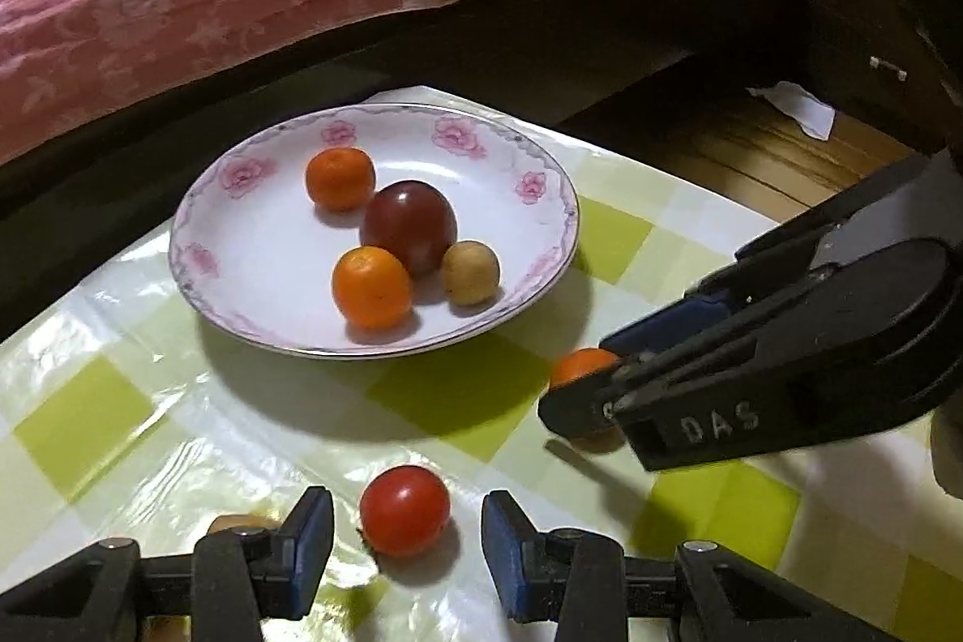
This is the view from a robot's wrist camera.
need distance the white floral plate at column 252, row 251 to the red tomato at column 405, row 503
Round it. Write numbers in words. -> seventeen centimetres
How wide does the red tomato measure? Round it. Write numbers in words. -> two centimetres
The red tomato vs the white floral plate, which is nearer the lens? -> the red tomato
